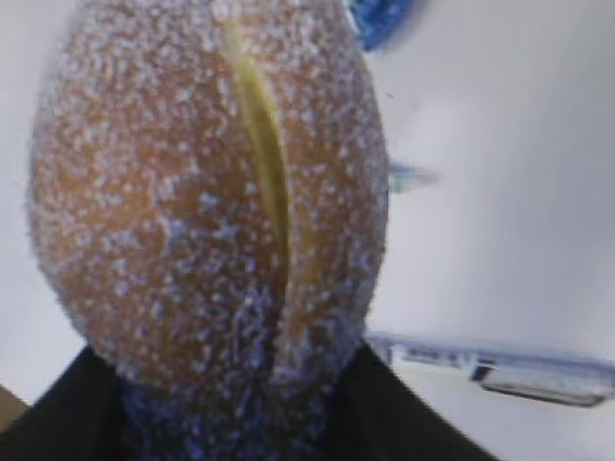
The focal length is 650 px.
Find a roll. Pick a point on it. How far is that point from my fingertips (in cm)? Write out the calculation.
Where the fingertips would meet: pixel (219, 327), depth ≈ 12.1 cm
Roll: pixel (208, 184), depth ≈ 8.3 cm
Forward = object depth - fingertip depth = 8.3 - 12.1 = -3.8 cm
Right of the fingertips ≈ -0.1 cm
Down from the fingertips ≈ -2.6 cm
Distance = sqrt(forward^2 + right^2 + down^2) = sqrt((-3.8)^2 + (-0.1)^2 + (-2.6)^2) = 4.6 cm
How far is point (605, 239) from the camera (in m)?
0.256
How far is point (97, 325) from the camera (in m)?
0.088
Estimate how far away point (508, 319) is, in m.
0.272
